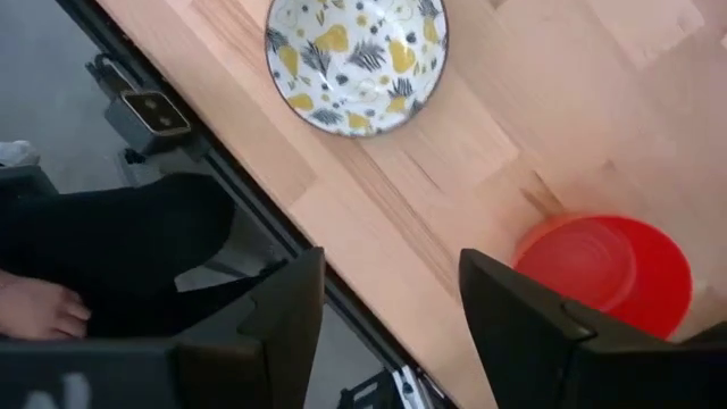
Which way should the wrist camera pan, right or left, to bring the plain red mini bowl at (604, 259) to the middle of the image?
Right.
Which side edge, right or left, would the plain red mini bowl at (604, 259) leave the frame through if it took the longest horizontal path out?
Left.
